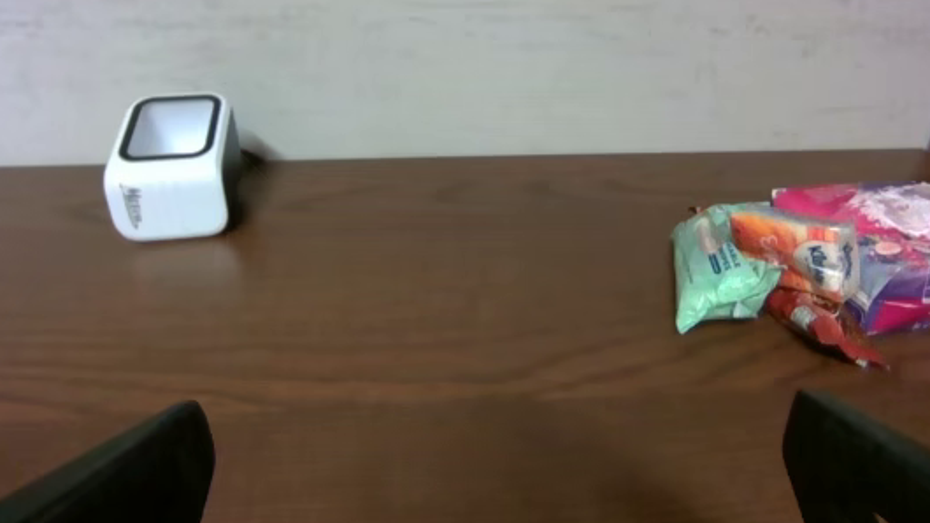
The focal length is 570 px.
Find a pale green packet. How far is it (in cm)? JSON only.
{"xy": [725, 279], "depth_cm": 37.0}
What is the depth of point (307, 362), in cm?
34.7
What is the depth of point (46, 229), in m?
0.479
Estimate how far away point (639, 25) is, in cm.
55.4
